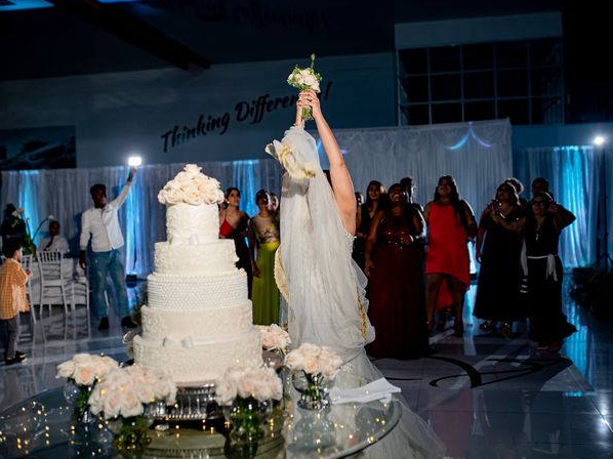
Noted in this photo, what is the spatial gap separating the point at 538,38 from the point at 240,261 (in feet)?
31.1

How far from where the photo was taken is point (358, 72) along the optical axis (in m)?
16.3

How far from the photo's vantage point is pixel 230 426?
9.02 feet

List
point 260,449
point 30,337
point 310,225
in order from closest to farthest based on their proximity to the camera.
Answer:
point 260,449
point 310,225
point 30,337

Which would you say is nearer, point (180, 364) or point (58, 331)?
point (180, 364)

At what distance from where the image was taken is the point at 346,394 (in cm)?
307

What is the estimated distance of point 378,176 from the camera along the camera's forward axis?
12418mm

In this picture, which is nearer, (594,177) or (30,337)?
(30,337)

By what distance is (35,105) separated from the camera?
58.8 feet

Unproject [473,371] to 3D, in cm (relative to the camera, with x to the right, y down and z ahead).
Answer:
(155, 132, 632)

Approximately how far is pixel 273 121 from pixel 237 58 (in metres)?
1.71

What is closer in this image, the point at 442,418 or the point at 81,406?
the point at 81,406

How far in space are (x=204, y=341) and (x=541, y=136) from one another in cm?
1320

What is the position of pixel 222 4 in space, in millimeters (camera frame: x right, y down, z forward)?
(-1449, -3903, 11871)

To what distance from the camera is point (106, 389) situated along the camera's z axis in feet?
8.29

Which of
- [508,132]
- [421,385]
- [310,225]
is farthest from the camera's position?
[508,132]

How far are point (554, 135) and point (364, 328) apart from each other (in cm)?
1195

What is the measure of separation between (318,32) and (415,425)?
37.4ft

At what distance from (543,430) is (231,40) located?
11.8m

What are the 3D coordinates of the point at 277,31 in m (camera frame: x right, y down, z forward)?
(-0.59, -3.99, 13.75)

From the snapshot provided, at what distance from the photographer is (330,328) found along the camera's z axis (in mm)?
3745

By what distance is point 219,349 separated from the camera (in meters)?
2.96

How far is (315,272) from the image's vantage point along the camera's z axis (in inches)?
149
